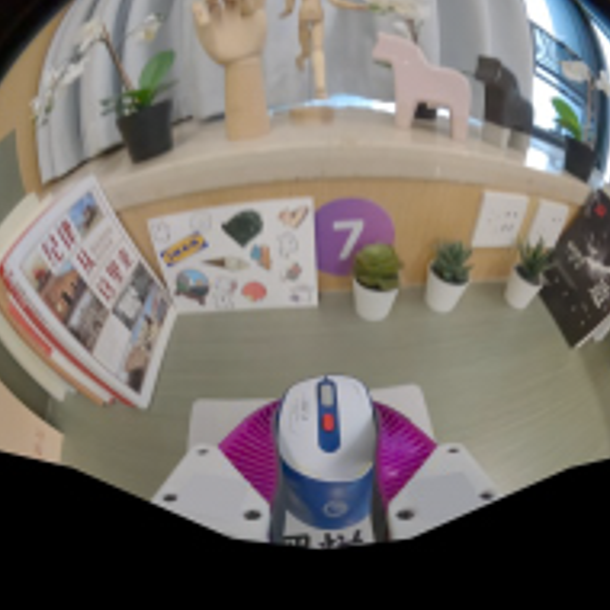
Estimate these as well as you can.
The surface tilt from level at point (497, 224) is 89 deg.
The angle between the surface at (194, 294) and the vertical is 10 deg.
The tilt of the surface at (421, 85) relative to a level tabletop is 90 deg.
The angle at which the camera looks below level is 47 deg.
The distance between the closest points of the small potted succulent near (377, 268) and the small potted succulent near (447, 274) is 4.5 cm.
